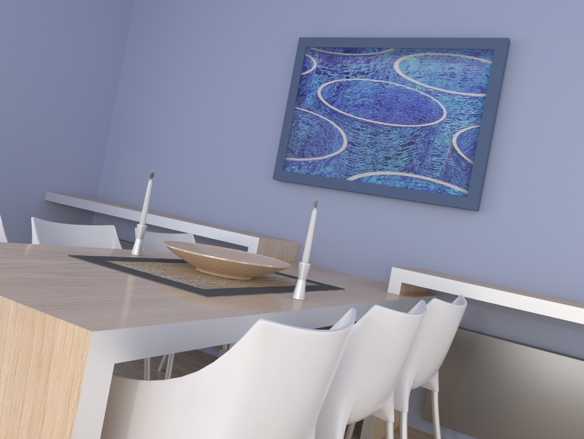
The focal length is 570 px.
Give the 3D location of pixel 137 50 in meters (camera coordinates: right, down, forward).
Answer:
(-1.19, -1.29, 4.31)

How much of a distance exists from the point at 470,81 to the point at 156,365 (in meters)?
2.35

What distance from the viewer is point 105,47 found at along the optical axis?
4.21 meters

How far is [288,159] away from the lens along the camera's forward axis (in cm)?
349

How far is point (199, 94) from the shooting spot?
3.97 metres

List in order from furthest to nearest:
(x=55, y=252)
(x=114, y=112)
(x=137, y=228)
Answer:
(x=114, y=112) → (x=137, y=228) → (x=55, y=252)

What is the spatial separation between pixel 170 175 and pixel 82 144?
0.73 m

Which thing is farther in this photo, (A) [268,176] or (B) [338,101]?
(A) [268,176]

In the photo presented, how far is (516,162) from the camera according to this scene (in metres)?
2.91

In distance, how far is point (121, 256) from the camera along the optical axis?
215cm

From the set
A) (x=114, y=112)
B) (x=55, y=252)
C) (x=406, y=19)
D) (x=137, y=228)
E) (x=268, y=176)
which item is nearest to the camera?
(x=55, y=252)

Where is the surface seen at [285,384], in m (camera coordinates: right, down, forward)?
(-0.01, 0.32, 1.11)

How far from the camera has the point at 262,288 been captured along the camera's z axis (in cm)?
198

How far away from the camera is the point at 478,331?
290cm

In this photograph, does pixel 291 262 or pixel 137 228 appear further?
pixel 291 262

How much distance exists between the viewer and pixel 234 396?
1056mm

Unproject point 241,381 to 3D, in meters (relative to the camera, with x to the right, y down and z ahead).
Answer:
(-0.09, 0.30, 1.05)

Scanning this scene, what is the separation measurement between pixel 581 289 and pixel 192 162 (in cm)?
252

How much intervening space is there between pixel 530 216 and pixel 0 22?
10.9 feet

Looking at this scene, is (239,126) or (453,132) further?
(239,126)

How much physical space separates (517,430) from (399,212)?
1.24m

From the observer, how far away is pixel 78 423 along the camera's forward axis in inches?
40.1

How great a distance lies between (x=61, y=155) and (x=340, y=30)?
215 centimetres
